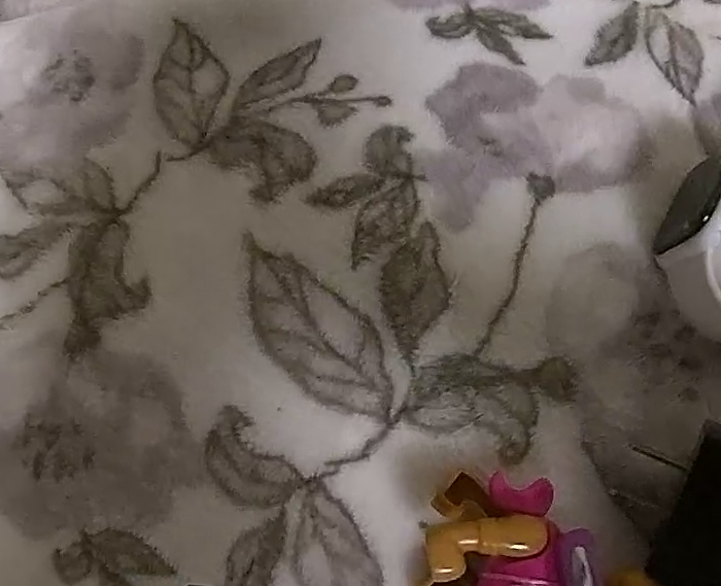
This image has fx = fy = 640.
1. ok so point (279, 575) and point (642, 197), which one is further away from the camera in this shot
point (642, 197)
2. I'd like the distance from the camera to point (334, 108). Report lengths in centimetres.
18.7
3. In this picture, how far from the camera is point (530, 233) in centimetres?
17.2
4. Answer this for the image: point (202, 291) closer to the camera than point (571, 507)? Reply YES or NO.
NO
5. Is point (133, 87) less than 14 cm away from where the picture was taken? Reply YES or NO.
NO
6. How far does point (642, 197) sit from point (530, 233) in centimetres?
3.8
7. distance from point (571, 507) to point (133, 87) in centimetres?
18.7
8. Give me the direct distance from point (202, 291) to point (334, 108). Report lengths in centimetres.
6.7
